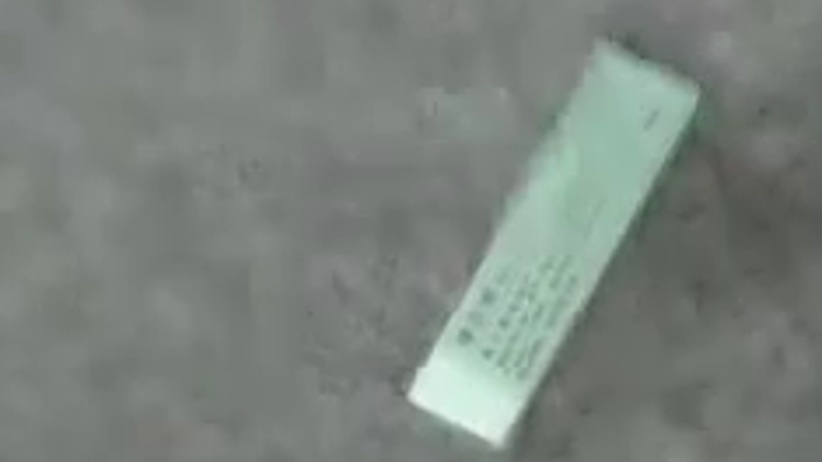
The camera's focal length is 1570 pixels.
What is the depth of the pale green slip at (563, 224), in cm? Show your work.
Physical size: about 6.9 cm
Opposite edges: (449, 426), (655, 63)
Size in pixels = sqrt((655 - 449)^2 + (426 - 63)^2) = 417 px
Distance from the camera = focal length * physical size / size in pixels = 1570 * 6.9 / 417 = 26.0 cm
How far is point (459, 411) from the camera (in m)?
0.25
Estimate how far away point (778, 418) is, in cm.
24.3
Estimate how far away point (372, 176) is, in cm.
26.4
